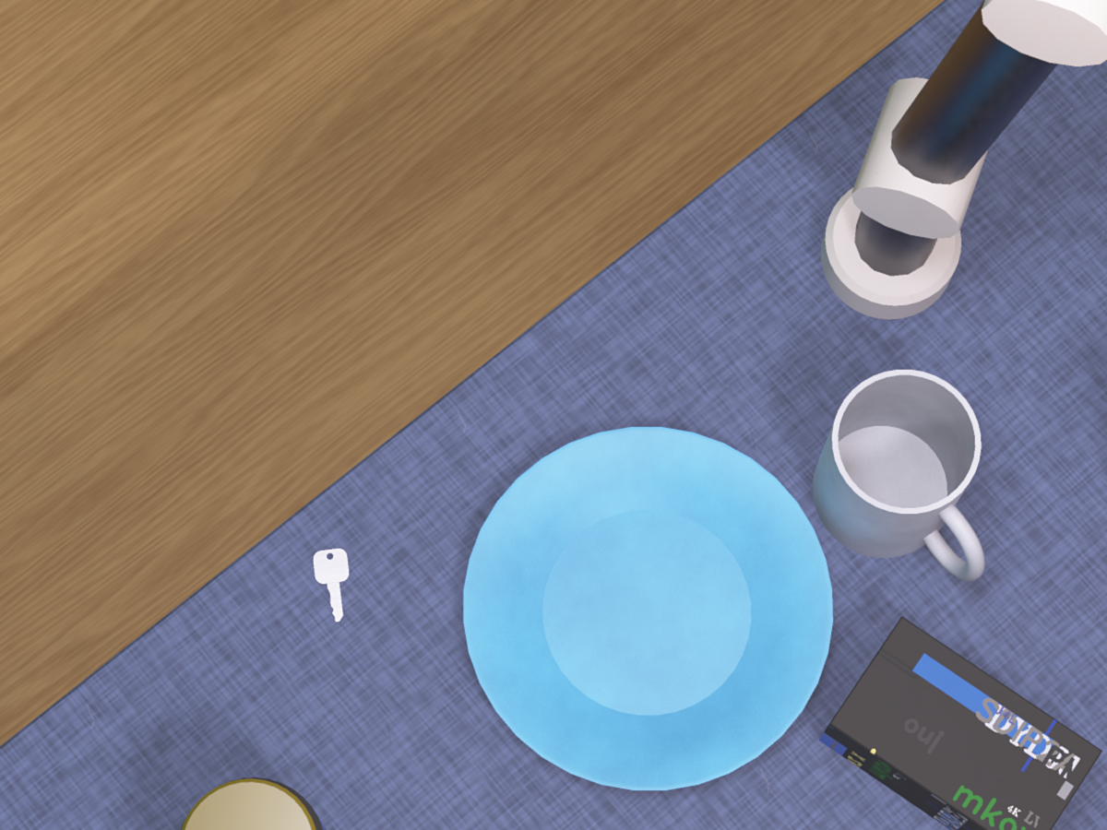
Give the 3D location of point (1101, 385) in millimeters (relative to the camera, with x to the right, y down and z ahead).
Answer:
(312, -17, 1652)

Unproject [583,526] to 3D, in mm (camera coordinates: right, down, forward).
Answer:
(17, 62, 1624)

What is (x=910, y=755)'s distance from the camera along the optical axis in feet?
5.039

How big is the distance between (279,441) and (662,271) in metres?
0.764

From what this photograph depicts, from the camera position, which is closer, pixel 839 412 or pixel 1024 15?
pixel 1024 15

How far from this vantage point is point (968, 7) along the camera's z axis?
1.710m

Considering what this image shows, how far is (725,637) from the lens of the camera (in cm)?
160.9

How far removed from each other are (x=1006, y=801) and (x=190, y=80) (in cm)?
117.3

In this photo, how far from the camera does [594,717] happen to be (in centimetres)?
159.4

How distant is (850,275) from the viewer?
1.631 m

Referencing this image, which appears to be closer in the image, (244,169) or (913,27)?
(913,27)

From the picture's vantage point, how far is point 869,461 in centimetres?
163.5

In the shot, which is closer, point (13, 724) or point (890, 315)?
point (890, 315)

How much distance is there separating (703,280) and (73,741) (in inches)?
17.32

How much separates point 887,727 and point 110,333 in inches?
40.77

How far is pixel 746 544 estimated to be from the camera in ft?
5.312

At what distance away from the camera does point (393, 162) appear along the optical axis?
7.971ft
